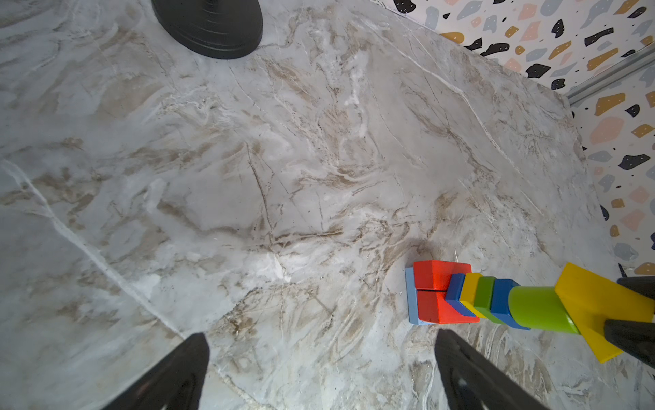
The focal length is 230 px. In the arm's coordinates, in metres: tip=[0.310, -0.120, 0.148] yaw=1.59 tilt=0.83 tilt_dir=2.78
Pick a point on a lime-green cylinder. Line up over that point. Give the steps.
Lime-green cylinder: at (538, 310)
Where the gripper would land: (266, 316)
Offset right in the picture: about 0.178 m
Offset up in the picture: about 0.006 m
Picture right, in the arm's axes = (cos(yaw), sin(yaw)) = (cos(1.59), sin(1.59)) = (-0.019, 1.000)
Picture up, in the arm's axes = (-sin(yaw), cos(yaw)) = (-1.000, -0.019)
Move = offset right * picture right + offset up * picture up = 0.178 * (-0.019, 1.000) + 0.006 * (-1.000, -0.019) = (-0.009, 0.178) m
Goal = tip + move = (0.310, -0.120) + (-0.009, 0.178) = (0.301, 0.058) m
Length of the move = sqrt((-0.009)^2 + 0.178^2) = 0.178 m
Lined up already (within 0.02 m)? 0.178 >= 0.02, so no
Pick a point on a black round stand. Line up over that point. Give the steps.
Black round stand: at (212, 28)
Where the gripper would land: (266, 316)
Offset right in the picture: about -0.078 m
Offset up in the picture: about 0.276 m
Picture right, in the arm's axes = (cos(yaw), sin(yaw)) = (cos(1.59), sin(1.59)) = (-0.019, 1.000)
Picture up, in the arm's axes = (-sin(yaw), cos(yaw)) = (-1.000, -0.019)
Move = offset right * picture right + offset up * picture up = -0.078 * (-0.019, 1.000) + 0.276 * (-1.000, -0.019) = (-0.275, -0.083) m
Goal = tip + move = (0.310, -0.120) + (-0.275, -0.083) = (0.035, -0.203) m
Length of the move = sqrt((-0.275)^2 + (-0.083)^2) = 0.287 m
Lined up already (within 0.02 m)? 0.287 >= 0.02, so no
